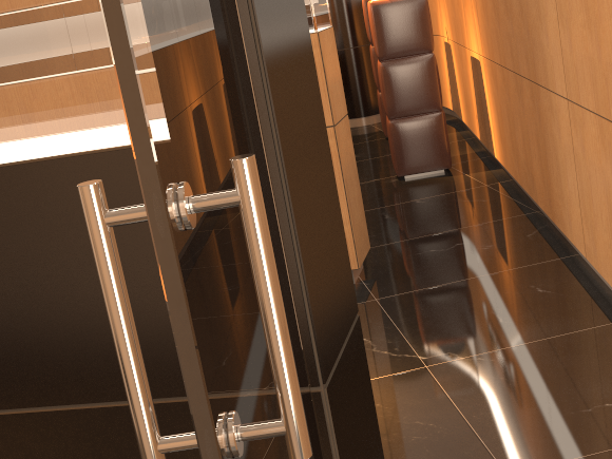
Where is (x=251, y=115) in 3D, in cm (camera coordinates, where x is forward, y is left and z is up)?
(158, 9, 19)

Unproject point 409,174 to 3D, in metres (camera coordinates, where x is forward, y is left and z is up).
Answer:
(7.82, -0.87, 0.46)

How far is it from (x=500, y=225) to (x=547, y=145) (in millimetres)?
864

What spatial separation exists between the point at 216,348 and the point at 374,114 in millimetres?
10310

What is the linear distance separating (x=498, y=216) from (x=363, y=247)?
122 cm

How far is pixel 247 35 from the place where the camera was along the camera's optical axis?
1.65 m

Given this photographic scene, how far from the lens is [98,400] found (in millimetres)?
1929

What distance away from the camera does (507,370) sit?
3927 mm

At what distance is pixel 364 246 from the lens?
217 inches

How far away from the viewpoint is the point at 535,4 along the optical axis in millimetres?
4953

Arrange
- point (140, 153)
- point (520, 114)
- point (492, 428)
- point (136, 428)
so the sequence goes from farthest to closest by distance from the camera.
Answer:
point (520, 114), point (492, 428), point (136, 428), point (140, 153)

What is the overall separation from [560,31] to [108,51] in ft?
10.6

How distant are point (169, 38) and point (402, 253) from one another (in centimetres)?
491

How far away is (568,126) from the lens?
15.3 ft

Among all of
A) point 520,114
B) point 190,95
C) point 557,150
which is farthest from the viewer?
point 520,114

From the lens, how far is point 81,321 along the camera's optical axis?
1.89m

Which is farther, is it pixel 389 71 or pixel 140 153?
pixel 389 71

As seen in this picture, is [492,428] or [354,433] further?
[492,428]

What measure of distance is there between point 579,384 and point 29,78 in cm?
266

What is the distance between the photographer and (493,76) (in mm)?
6925

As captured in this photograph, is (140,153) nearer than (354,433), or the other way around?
(140,153)

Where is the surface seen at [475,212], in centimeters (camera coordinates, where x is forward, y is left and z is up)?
(644, -117, 12)

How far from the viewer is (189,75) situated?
41.4 inches
